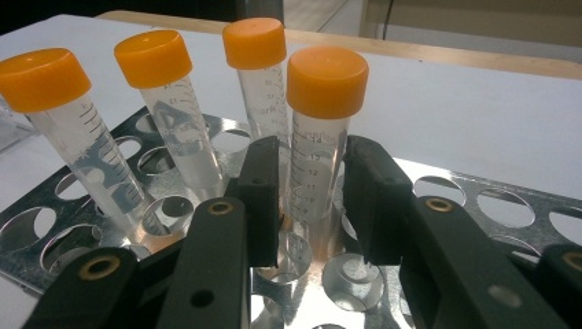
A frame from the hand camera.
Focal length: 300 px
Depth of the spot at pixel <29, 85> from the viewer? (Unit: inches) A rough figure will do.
roughly 3 inches
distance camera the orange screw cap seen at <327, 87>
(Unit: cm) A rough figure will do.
roughly 6 centimetres
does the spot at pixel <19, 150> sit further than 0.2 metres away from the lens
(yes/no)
yes
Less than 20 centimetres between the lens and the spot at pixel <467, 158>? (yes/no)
no
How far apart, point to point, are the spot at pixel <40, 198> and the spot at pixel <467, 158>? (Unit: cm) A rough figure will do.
roughly 27 centimetres
